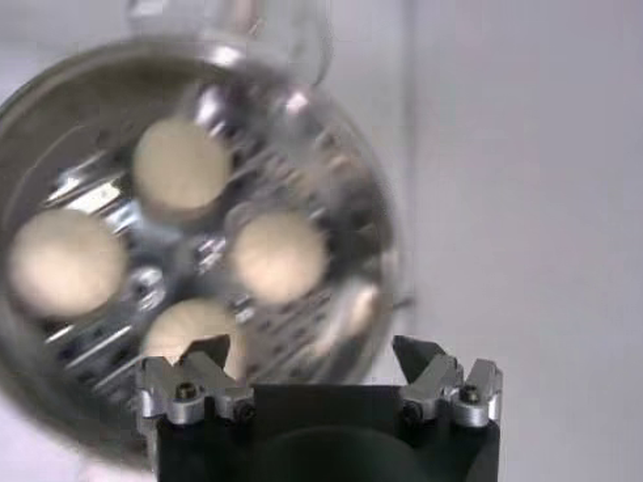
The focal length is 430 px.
**What distance is the baozi near column 181, row 163 from the camera at?
[a] 1.975m
[b] 0.331m
[c] 1.089m
[d] 0.600m**
[b] 0.331m

**Which is the more faraway one, pixel column 118, row 405 or pixel column 554, row 84?
[a] pixel column 118, row 405
[b] pixel column 554, row 84**
[b] pixel column 554, row 84

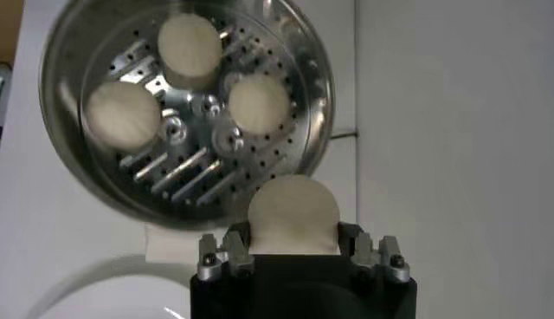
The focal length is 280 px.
**What distance is pixel column 482, row 149 from the camera at?
[a] 0.311m
[b] 0.150m
[c] 0.104m
[d] 0.216m**
[a] 0.311m

**Which is the more faraway one, pixel column 505, row 181 or pixel column 430, row 181?
[a] pixel column 505, row 181
[b] pixel column 430, row 181**
[b] pixel column 430, row 181

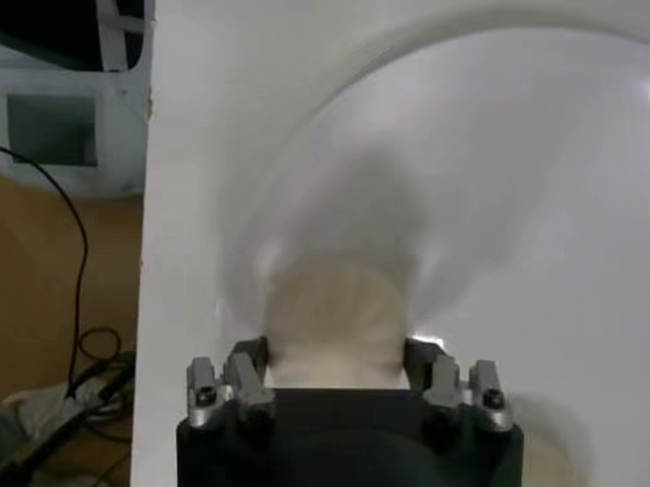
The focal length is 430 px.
**What distance is pixel column 7, row 410 from the camera at?
[a] 0.202m
[b] 0.558m
[c] 0.929m
[d] 0.336m**
[c] 0.929m

